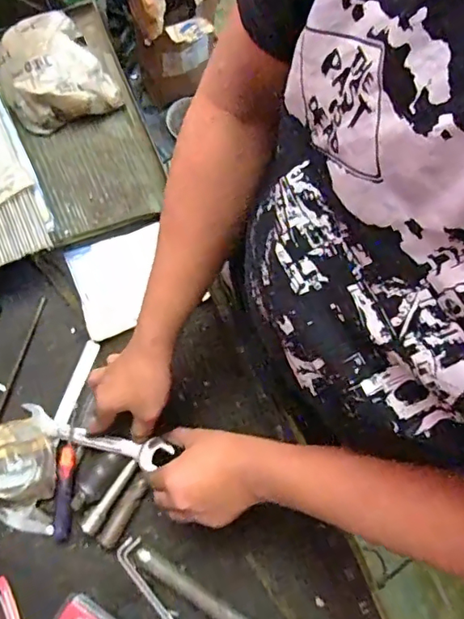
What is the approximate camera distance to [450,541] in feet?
1.350

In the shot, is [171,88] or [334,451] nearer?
[334,451]

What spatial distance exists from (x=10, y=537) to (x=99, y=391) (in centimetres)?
22.6

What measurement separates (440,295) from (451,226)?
1.76 inches

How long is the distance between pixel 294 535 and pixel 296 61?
0.549 m

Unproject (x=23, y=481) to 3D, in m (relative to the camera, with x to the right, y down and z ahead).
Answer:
(-0.248, 0.198, 0.623)

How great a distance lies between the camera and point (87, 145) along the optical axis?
72.0 centimetres

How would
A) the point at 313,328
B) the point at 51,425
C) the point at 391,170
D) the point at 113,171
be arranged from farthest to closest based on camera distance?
the point at 113,171 → the point at 51,425 → the point at 313,328 → the point at 391,170

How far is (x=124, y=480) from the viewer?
24.98 inches

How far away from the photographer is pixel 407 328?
313 millimetres

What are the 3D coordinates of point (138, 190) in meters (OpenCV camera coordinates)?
(-0.133, -0.170, 0.713)

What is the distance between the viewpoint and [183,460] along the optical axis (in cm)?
54.7

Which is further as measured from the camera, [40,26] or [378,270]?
[40,26]

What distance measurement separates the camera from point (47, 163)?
0.711 meters

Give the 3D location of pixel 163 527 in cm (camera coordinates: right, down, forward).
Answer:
(-8.5, 25.4, 64.8)

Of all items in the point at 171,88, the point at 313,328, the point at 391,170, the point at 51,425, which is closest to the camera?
the point at 391,170

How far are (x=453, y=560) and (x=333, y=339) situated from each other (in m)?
0.189

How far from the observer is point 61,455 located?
622mm

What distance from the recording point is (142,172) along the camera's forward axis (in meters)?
0.718

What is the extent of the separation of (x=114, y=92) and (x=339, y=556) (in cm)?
65.8

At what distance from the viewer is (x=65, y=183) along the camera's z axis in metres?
0.711

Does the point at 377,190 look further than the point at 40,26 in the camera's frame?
No

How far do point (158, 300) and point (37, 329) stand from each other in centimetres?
25.1
